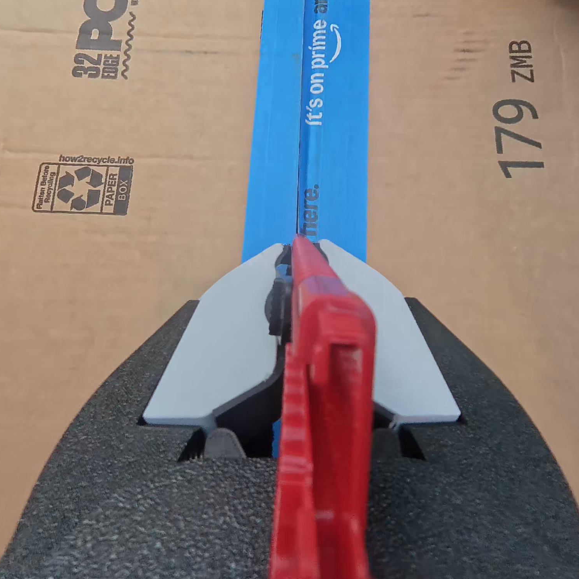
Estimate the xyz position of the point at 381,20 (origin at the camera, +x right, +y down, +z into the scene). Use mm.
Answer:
(56, -163, 177)

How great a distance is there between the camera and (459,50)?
0.565ft

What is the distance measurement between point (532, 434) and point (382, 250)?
0.366 feet

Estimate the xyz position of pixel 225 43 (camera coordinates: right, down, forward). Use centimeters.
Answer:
(-3.7, -14.3, 17.5)

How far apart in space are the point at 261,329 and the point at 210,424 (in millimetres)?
27

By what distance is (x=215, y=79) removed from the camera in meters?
0.173

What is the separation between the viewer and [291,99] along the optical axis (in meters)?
0.173

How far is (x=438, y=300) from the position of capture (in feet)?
0.512

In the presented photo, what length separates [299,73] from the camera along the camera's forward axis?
17.4 centimetres

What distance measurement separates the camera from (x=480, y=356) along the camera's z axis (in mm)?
152

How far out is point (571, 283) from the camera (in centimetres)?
15.3

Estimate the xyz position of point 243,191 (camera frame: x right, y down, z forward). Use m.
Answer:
(-0.024, -0.053, 0.166)

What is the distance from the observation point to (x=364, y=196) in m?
0.166

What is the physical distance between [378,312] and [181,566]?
0.067 meters

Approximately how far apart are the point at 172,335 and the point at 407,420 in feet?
0.198

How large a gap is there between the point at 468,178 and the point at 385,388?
0.145m

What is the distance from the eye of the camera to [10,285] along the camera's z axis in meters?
0.167
